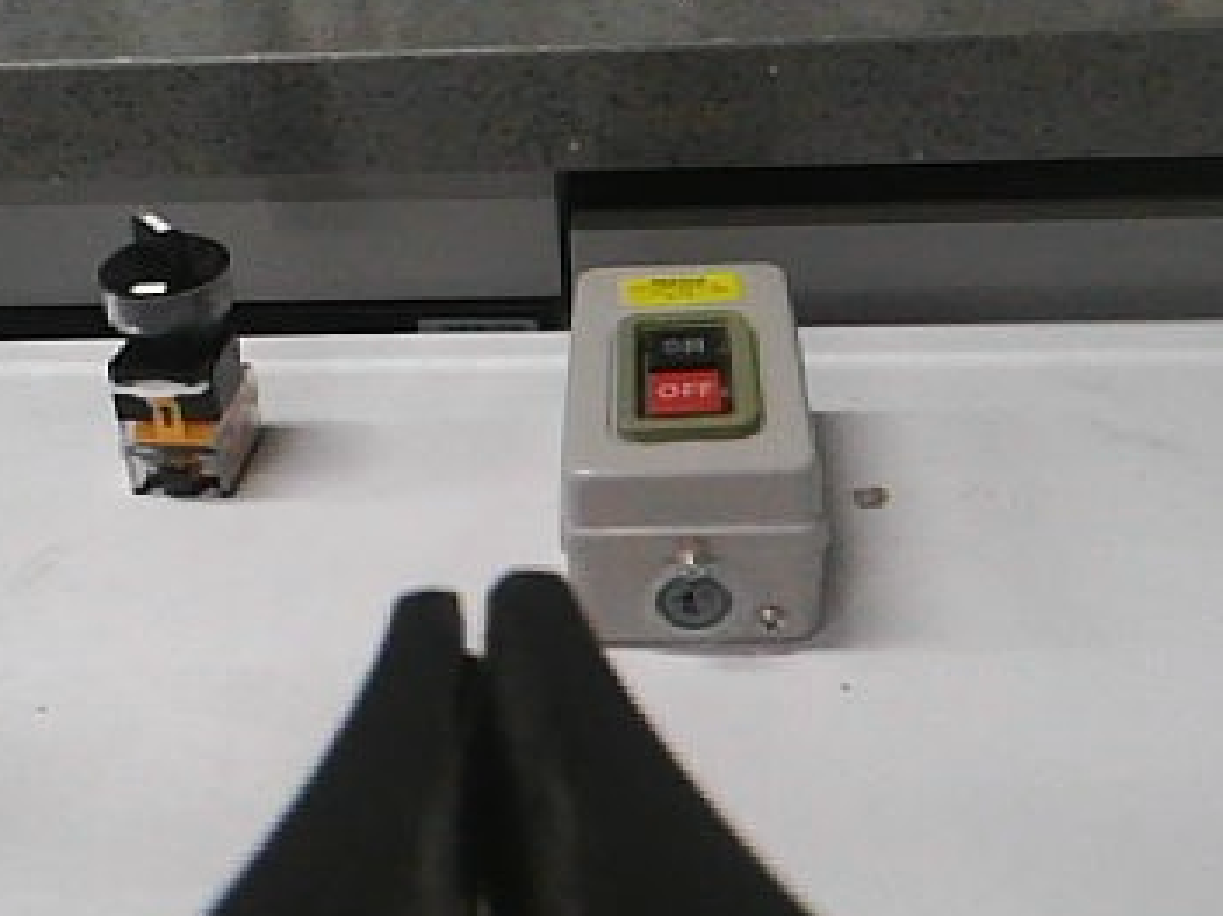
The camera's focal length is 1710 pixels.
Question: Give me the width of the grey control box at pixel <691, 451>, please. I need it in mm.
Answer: Approx. 55 mm

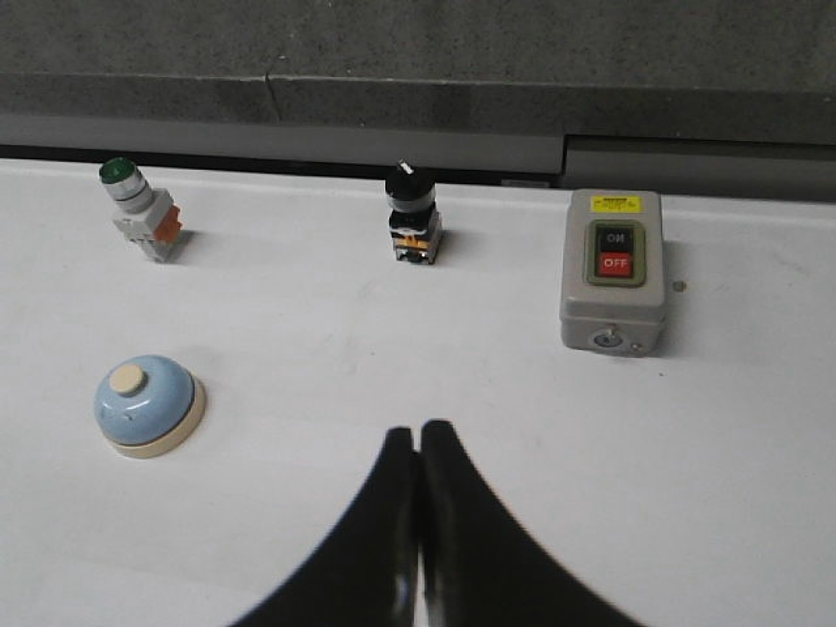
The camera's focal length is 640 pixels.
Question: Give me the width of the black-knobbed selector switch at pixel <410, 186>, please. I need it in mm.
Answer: Approx. 32 mm

